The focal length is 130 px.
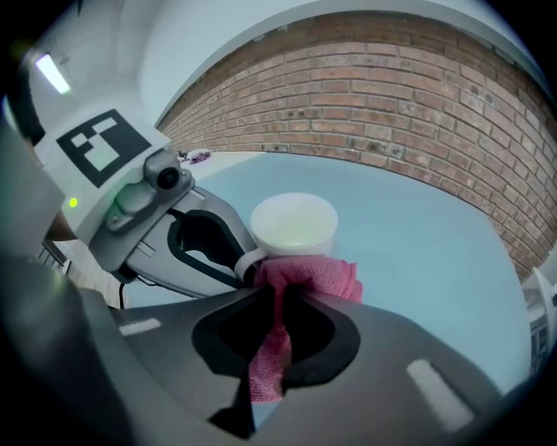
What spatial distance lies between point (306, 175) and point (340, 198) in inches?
6.49

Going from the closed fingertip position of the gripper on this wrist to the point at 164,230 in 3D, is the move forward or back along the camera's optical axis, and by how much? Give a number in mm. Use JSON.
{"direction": "back", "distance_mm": 31}

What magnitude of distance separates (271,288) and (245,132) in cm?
93.5

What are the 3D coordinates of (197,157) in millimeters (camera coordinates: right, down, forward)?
(-582, -455, 790)

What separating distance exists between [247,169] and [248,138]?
40.9 centimetres

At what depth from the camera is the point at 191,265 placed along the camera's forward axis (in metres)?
0.07

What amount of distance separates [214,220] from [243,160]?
0.65 m

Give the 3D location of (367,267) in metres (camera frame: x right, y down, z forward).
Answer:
(0.125, 0.067, 0.161)

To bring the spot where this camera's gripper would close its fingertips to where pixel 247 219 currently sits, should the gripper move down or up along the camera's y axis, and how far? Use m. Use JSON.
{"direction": "up", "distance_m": 0.056}

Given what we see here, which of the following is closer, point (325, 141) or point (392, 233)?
point (392, 233)

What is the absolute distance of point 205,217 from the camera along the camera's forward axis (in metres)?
0.10

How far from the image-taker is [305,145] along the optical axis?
1.963 ft

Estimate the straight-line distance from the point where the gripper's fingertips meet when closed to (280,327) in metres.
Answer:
0.04

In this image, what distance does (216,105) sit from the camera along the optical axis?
0.73 meters

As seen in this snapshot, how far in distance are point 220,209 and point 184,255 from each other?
51 mm

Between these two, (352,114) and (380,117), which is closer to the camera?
(380,117)

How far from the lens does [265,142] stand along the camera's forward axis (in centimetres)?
71.9

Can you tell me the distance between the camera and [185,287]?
6.4 centimetres

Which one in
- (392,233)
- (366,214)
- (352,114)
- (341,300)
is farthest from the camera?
(352,114)

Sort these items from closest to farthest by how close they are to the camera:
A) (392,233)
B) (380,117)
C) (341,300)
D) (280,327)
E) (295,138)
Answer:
(341,300)
(280,327)
(392,233)
(380,117)
(295,138)

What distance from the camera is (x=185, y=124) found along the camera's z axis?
3.501ft

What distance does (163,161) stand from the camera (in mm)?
67

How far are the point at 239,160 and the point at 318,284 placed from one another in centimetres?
72.3

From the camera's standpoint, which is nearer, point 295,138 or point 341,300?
point 341,300

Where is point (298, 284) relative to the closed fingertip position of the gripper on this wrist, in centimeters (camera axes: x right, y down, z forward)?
(2.2, -0.3, -1.0)

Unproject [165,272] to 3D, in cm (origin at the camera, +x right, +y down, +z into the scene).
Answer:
(-7.0, 3.1, 6.3)

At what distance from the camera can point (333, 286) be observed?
0.309 feet
